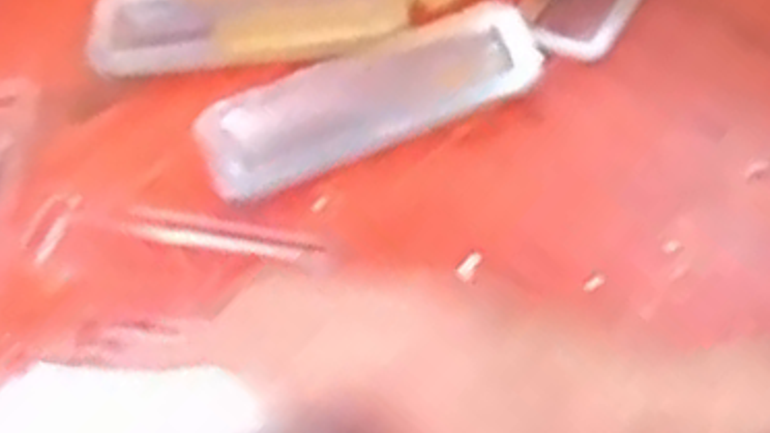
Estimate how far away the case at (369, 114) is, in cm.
55.0
